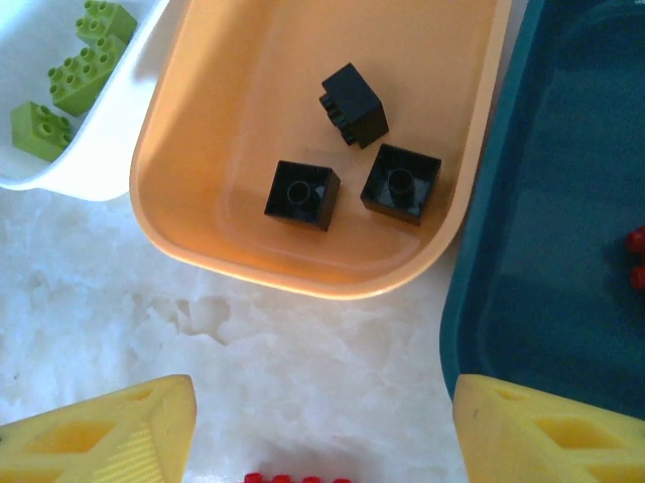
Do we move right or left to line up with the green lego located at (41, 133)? Left.
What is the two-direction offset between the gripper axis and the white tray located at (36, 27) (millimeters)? 222 mm left and 93 mm up.
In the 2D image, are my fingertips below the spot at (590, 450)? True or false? False.
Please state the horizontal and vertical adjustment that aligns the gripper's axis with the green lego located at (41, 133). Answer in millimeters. 202 mm left and 23 mm up.
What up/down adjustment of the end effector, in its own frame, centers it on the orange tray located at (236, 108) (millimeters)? 42 mm up.
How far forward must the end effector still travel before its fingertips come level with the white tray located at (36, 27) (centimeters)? Approximately 28.1 cm.
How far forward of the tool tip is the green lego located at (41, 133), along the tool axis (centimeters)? Approximately 22.2 cm.
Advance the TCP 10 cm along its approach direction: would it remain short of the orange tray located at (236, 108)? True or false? True.
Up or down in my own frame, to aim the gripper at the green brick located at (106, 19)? Up.
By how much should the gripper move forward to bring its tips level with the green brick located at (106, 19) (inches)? Approximately 10.8 in.
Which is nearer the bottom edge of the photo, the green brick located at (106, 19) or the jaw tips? The jaw tips.
